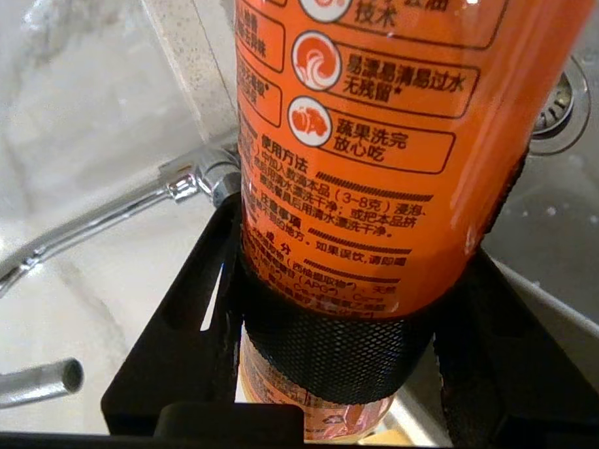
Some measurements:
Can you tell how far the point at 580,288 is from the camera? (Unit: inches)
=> Roughly 17.9 in from the viewpoint.
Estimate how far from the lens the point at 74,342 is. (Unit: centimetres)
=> I'd say 54.4 cm.
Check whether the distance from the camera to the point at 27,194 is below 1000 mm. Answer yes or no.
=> Yes
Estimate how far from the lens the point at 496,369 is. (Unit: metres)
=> 0.067 m.
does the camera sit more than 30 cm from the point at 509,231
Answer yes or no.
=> Yes
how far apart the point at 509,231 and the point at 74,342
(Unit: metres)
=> About 0.565 m, straight-line.
